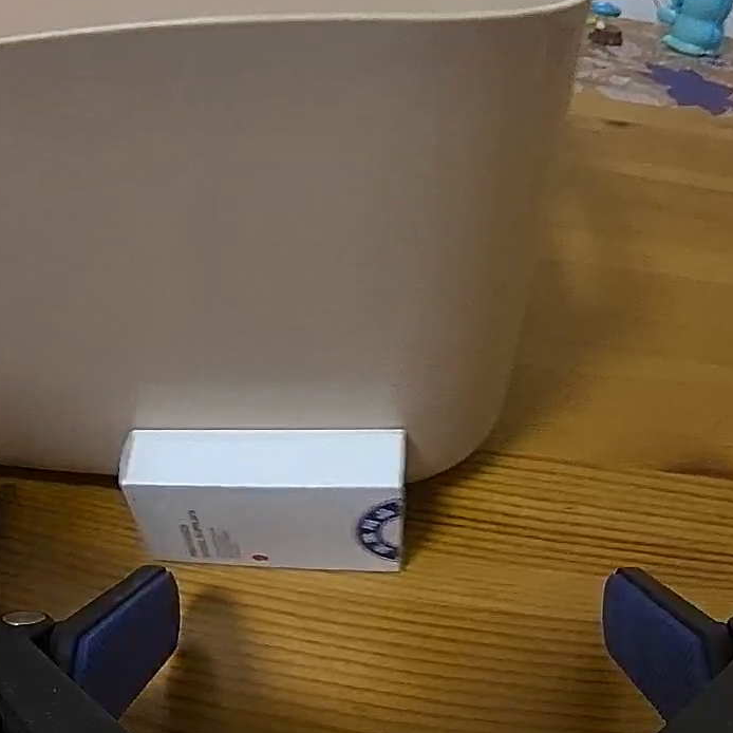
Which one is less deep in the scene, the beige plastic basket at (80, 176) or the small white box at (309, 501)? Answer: the beige plastic basket
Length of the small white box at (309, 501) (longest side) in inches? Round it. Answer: 2 inches
